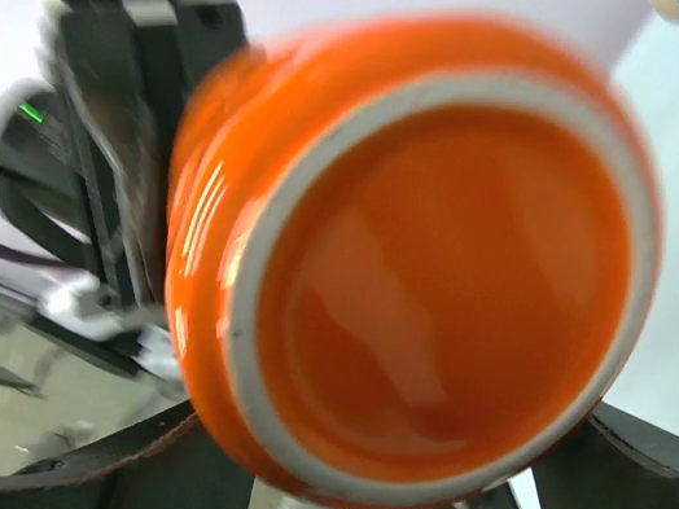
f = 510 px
> Which way, and how far, should the hand shift sideways to be centered on the orange mug near x=415, y=229, in metres? Answer in JSON. Use signs: + is right.
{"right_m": 0.004}
